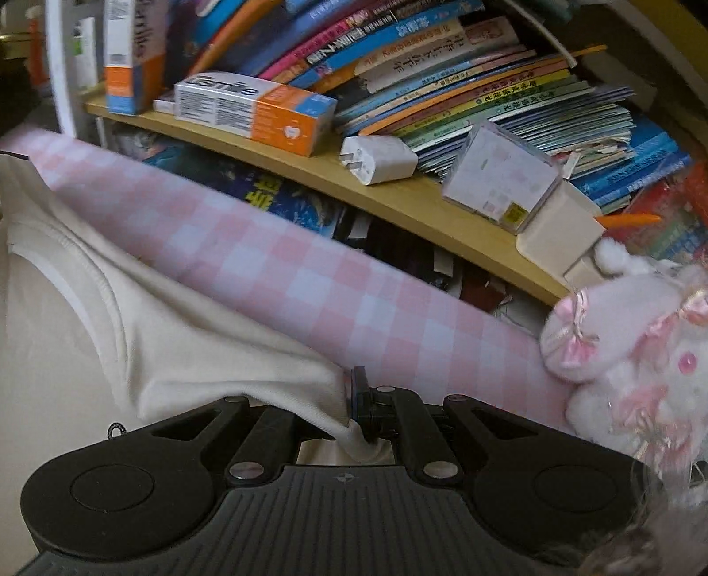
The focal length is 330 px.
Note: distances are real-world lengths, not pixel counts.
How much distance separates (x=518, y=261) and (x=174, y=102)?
0.35 metres

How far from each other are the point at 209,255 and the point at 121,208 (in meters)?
0.10

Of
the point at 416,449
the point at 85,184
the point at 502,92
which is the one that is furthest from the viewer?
the point at 85,184

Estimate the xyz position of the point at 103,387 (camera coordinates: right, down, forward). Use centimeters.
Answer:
(-13.8, 5.3, 15.0)

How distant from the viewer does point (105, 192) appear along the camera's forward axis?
236 mm

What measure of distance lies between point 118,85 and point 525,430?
15.30 inches

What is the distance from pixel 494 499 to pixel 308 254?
22.2 cm

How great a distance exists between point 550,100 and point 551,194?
83 mm

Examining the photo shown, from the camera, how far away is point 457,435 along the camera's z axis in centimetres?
7.3

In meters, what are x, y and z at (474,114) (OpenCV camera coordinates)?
(0.111, -0.151, 0.231)

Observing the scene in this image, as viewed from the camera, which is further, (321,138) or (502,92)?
(321,138)

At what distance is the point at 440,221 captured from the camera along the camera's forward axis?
0.26 meters

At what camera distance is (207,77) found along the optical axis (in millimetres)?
242

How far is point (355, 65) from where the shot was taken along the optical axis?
0.766 ft

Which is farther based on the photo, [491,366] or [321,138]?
[321,138]

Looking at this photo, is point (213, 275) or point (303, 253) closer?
point (213, 275)

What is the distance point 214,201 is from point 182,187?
0.04m

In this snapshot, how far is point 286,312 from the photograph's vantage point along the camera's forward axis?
0.21 metres

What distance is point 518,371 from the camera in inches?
9.39

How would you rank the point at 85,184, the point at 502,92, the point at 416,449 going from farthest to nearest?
the point at 85,184 > the point at 502,92 > the point at 416,449

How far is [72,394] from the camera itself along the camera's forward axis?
143 millimetres

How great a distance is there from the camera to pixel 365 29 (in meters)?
0.20

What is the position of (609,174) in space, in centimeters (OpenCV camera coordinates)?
(24.2, -10.9, 21.1)
